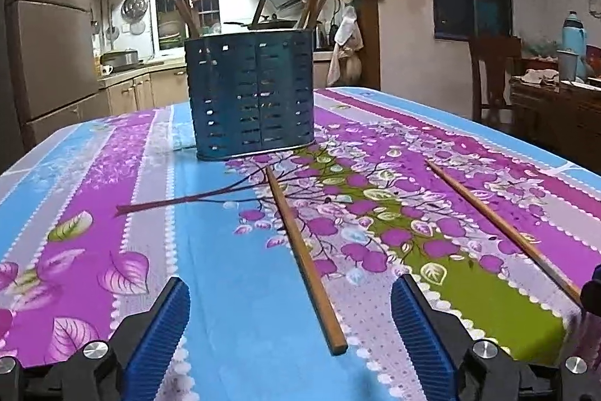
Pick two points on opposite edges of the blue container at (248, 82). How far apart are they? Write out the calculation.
Real size ≈ 14.1 cm
Edges: (190, 99), (312, 89)
Size in pixels = √((312 − 190)² + (99 − 89)²) = 122 px
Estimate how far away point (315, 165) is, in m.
0.361
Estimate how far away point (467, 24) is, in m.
1.764
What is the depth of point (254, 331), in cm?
15.9
